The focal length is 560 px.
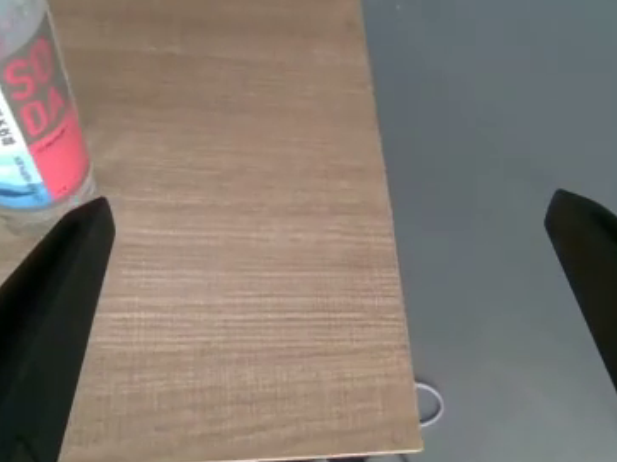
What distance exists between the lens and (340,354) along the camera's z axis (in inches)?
12.79

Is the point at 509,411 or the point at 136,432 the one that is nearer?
the point at 136,432

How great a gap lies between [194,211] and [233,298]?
0.197ft

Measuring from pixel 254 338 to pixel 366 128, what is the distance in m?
0.17

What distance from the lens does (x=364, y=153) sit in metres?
0.39

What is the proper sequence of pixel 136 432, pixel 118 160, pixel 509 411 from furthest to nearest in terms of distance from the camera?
pixel 509 411, pixel 118 160, pixel 136 432

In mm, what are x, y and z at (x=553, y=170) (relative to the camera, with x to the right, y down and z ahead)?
(613, -151, 1423)

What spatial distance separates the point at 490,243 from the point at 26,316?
128.6 cm

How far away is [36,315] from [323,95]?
1.092 ft

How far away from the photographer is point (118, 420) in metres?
0.28

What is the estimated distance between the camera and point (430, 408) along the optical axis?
3.654 feet

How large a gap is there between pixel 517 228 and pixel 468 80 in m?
0.41

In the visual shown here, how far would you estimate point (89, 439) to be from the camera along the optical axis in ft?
0.90

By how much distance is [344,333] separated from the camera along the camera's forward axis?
1.083ft

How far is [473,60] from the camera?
1493 mm

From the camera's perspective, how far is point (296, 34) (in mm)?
416

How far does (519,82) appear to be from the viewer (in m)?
1.50

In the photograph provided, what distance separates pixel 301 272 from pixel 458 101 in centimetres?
121.0

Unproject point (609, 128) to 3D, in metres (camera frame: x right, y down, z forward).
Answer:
(0.806, -0.276, 1.526)

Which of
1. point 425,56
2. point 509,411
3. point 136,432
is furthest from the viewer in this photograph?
point 425,56

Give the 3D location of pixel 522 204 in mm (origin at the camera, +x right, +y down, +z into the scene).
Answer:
(513, -63, 1358)

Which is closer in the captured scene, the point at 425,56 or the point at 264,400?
the point at 264,400

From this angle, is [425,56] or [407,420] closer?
[407,420]
